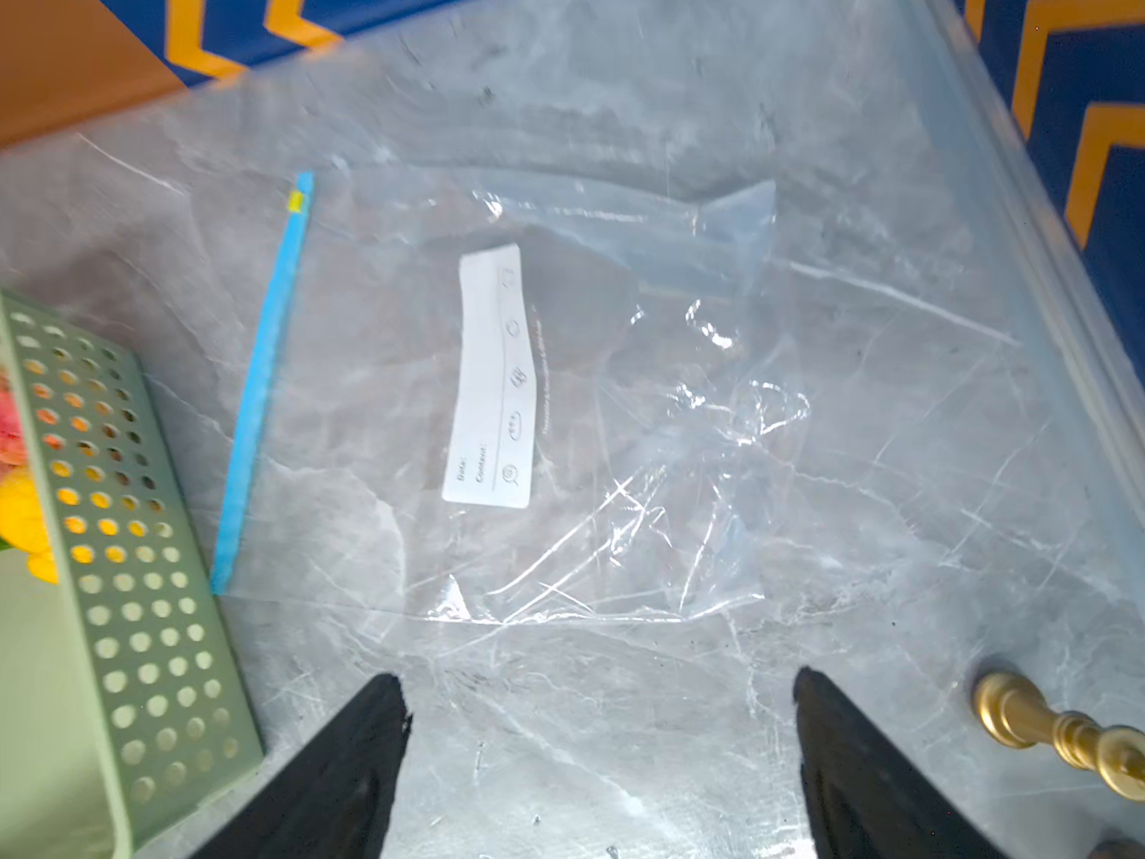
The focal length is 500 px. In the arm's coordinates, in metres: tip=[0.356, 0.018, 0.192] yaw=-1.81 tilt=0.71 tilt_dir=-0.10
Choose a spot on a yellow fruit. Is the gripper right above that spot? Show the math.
Yellow fruit: at (18, 518)
Spot straight below the gripper: (639, 603)
Gap right in the picture ≈ -0.311 m
Gap up in the picture ≈ 0.036 m
Picture right, in the arm's axes = (cos(yaw), sin(yaw)) = (cos(-1.81), sin(-1.81)) = (-0.237, -0.972)
Picture up, in the arm's axes = (-sin(yaw), cos(yaw)) = (0.972, -0.237)
Move = gap right × picture right + gap up × picture up = -0.311 × (-0.237, -0.972) + 0.036 × (0.972, -0.237) = (0.109, 0.294) m
Target = tip + move = (0.356, 0.018) + (0.109, 0.294) = (0.465, 0.312) m
Length of the move = √(0.109² + 0.294²) = 0.314 m
Lined up (within 0.02 m)? 0.314 ≥ 0.02, so no
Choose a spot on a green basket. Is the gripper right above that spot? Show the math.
Green basket: at (29, 669)
Spot straight below the gripper: (639, 603)
Gap right in the picture ≈ -0.364 m
Gap up in the picture ≈ -0.043 m
Picture right, in the arm's axes = (cos(yaw), sin(yaw)) = (cos(-1.81), sin(-1.81)) = (-0.237, -0.972)
Picture up, in the arm's axes = (-sin(yaw), cos(yaw)) = (0.972, -0.237)
Move = gap right × picture right + gap up × picture up = -0.364 × (-0.237, -0.972) + (-0.043) × (0.972, -0.237) = (0.044, 0.364) m
Target = tip + move = (0.356, 0.018) + (0.044, 0.364) = (0.400, 0.382) m
Length of the move = √(0.044² + 0.364²) = 0.367 m
Lined up (within 0.02 m)? 0.367 ≥ 0.02, so no
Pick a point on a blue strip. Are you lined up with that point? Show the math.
Blue strip: at (285, 271)
Spot straight below the gripper: (639, 603)
Gap right in the picture ≈ -0.238 m
Gap up in the picture ≈ 0.194 m
Picture right, in the arm's axes = (cos(yaw), sin(yaw)) = (cos(-1.81), sin(-1.81)) = (-0.237, -0.972)
Picture up, in the arm's axes = (-sin(yaw), cos(yaw)) = (0.972, -0.237)
Move = gap right × picture right + gap up × picture up = -0.238 × (-0.237, -0.972) + 0.194 × (0.972, -0.237) = (0.245, 0.185) m
Target = tip + move = (0.356, 0.018) + (0.245, 0.185) = (0.601, 0.203) m
Length of the move = √(0.245² + 0.185²) = 0.307 m
Lined up (within 0.02 m)? 0.307 ≥ 0.02, so no
